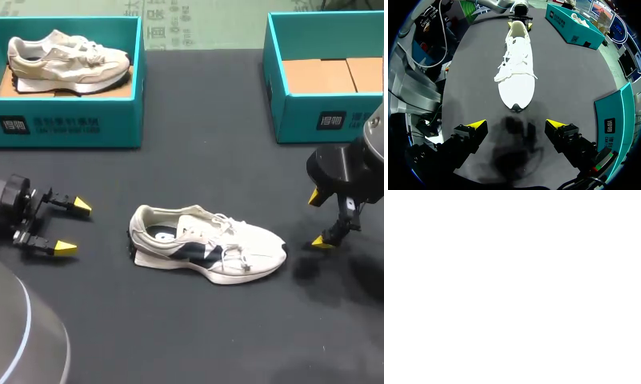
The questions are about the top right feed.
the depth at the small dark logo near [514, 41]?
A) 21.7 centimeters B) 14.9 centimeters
A)
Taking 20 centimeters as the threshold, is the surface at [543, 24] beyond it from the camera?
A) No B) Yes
B)
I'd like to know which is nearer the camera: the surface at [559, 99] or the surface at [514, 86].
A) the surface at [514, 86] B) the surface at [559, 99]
A)
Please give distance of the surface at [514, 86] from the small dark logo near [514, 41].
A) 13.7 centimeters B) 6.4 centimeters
A)
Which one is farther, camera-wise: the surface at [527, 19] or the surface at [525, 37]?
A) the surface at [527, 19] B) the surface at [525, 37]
A)
